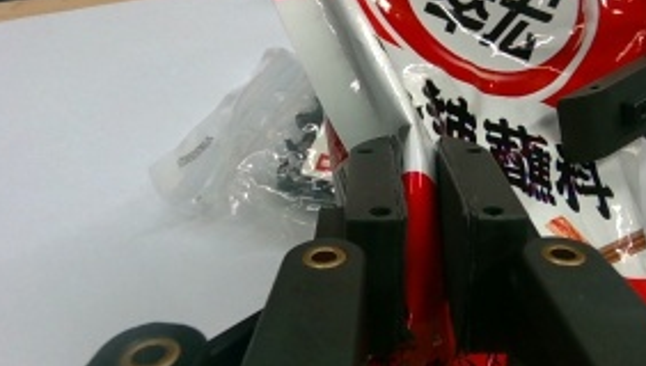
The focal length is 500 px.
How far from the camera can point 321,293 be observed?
0.219 feet

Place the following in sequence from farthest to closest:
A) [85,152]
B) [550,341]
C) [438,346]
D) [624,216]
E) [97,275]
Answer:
[85,152] → [97,275] → [624,216] → [438,346] → [550,341]

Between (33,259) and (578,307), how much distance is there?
257 millimetres

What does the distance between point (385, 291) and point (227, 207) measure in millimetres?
213

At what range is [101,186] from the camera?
0.962 feet

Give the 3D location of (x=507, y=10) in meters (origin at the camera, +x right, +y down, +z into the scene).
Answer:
(0.060, -0.056, 0.157)

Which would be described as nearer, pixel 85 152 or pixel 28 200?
pixel 28 200

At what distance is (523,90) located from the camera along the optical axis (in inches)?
6.01

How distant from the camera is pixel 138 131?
13.07 inches

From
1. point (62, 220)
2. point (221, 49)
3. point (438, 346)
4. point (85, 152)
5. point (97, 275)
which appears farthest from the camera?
point (221, 49)

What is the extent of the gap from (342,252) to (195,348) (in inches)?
0.97

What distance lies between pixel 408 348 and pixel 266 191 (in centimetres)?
19.4

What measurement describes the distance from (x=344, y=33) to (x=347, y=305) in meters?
0.086

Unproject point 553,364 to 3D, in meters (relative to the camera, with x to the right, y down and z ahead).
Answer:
(0.031, 0.024, 0.062)

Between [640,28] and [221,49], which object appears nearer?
[640,28]

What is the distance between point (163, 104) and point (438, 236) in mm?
295

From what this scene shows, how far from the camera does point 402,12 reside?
5.70 inches

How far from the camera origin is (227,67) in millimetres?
402

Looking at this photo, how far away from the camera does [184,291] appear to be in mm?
245

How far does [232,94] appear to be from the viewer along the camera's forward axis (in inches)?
14.60

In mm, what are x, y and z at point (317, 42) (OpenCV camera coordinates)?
(-1, -37, 134)

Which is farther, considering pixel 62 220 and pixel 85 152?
pixel 85 152

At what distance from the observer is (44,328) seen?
226mm
